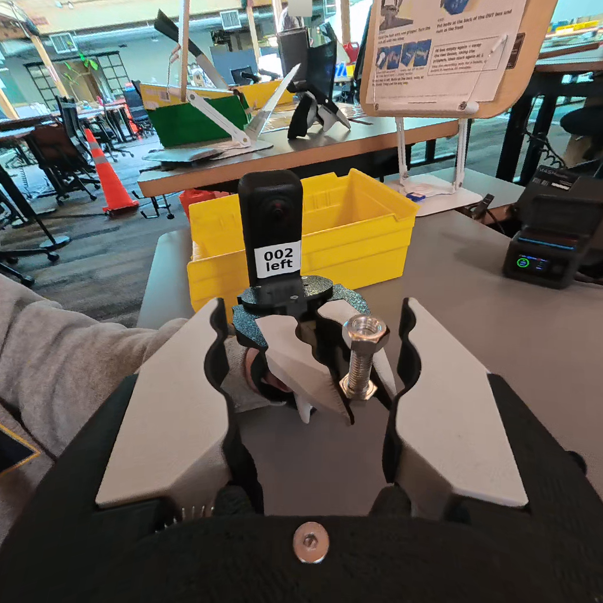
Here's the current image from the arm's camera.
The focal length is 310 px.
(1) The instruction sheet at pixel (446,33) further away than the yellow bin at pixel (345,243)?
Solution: Yes
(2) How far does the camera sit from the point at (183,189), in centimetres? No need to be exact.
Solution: Approximately 70 cm
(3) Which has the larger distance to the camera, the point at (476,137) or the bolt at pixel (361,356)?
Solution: The point at (476,137)
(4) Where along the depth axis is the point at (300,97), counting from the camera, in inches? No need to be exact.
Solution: Approximately 32 in
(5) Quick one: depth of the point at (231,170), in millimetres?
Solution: Approximately 697 mm
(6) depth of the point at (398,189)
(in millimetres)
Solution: Approximately 722 mm
